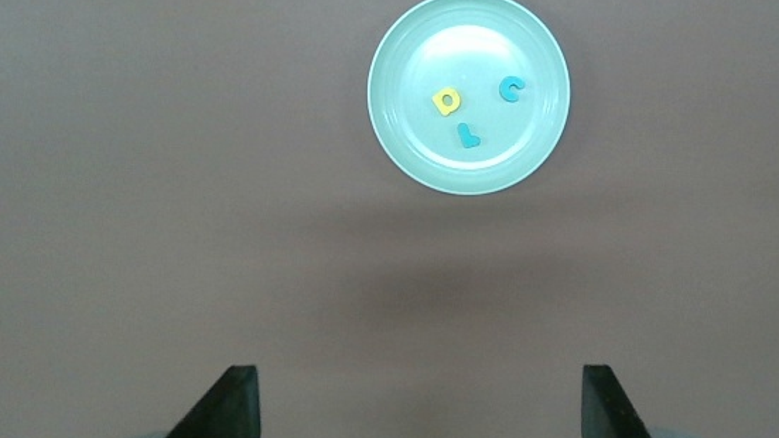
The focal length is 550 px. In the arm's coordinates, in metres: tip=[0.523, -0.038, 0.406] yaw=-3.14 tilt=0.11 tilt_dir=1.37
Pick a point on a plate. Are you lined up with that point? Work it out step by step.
Plate: at (470, 72)
Where the gripper would land: (455, 154)
Gap right in the image: about 0.016 m
Gap up in the image: about 0.082 m
Image right, in the arm's axes = (cos(yaw), sin(yaw)) = (cos(-3.14), sin(-3.14)) = (-1.000, -0.002)
Image up, in the arm's axes = (-sin(yaw), cos(yaw)) = (0.002, -1.000)
Move = gap right * image right + gap up * image up = 0.016 * (-1.000, -0.002) + 0.082 * (0.002, -1.000) = (-0.016, -0.082) m
Target = tip + move = (0.523, -0.038) + (-0.016, -0.082) = (0.507, -0.120) m
Length of the move = sqrt((-0.016)^2 + (-0.082)^2) = 0.084 m
Lined up (within 0.02 m)? 0.084 >= 0.02, so no
